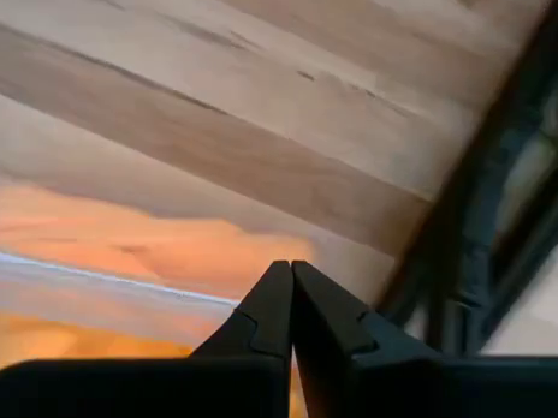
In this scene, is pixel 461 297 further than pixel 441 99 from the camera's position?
No

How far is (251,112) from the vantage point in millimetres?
237

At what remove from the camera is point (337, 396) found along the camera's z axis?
2.59 inches

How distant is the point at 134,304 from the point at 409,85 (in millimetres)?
225

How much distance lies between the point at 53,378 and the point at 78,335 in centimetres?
25.4

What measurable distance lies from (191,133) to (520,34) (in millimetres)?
198

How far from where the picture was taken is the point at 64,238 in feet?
0.830

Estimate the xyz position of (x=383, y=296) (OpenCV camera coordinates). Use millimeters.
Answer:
(72, 61, 278)

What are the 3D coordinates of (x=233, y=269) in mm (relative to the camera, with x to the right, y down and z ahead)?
(-31, 41, 263)

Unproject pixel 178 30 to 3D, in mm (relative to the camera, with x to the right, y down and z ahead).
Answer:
(-58, -102, 221)

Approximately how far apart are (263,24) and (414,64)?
9.0cm

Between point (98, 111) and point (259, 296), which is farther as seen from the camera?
point (98, 111)

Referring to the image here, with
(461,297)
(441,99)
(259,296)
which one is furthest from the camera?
(441,99)

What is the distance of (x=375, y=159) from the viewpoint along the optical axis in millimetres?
249

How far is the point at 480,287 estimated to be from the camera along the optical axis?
21.3cm

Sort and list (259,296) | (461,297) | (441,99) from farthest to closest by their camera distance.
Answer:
1. (441,99)
2. (461,297)
3. (259,296)

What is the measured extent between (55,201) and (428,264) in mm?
241

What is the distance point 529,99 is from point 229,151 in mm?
174

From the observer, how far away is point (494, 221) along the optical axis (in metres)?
0.233

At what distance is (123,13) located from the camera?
0.217 m

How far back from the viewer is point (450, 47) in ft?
0.751

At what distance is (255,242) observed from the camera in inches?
10.32
